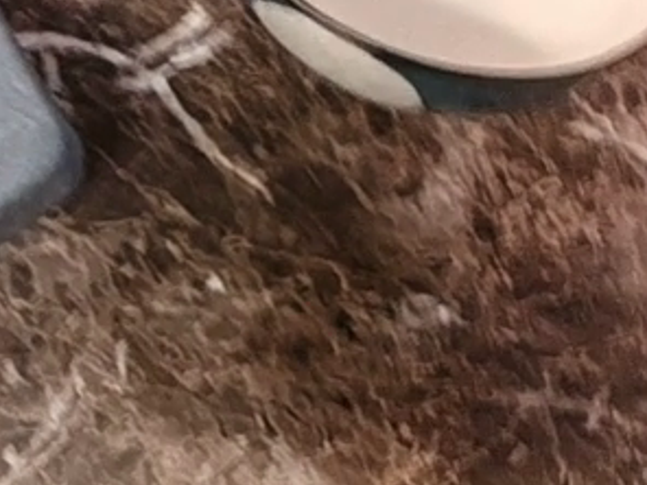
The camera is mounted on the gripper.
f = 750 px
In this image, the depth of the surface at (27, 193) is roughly 6.3 in.
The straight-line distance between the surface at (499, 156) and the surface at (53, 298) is 5.0 in.
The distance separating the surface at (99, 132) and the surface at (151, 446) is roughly 3.3 in.
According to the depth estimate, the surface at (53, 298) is 7.4 in from the camera.
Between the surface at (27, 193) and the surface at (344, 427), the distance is 3.9 in.
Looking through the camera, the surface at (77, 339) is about 7.4 in away.
